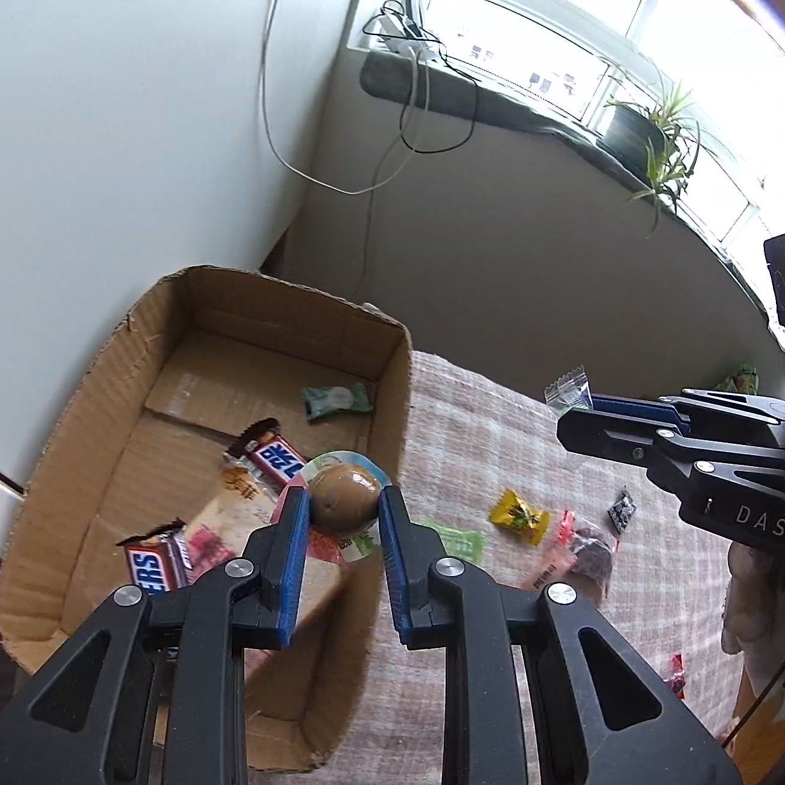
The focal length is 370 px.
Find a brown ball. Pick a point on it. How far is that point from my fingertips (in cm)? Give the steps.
Where the fingertips would meet: at (343, 499), depth ≈ 13.1 cm
Brown ball: at (345, 491), depth ≈ 12.0 cm
Ahead = object depth - fingertip depth = 12.0 - 13.1 = -1.1 cm
Right of the fingertips ≈ 0.1 cm
Down from the fingertips ≈ -0.5 cm
Total distance = √(ahead² + right² + down²) = √((-1.1)² + 0.1² + (-0.5)²) = 1.2 cm
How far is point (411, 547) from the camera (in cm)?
8.7
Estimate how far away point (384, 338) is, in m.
0.24
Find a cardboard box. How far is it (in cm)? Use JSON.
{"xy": [218, 350], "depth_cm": 26.2}
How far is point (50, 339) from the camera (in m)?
0.15
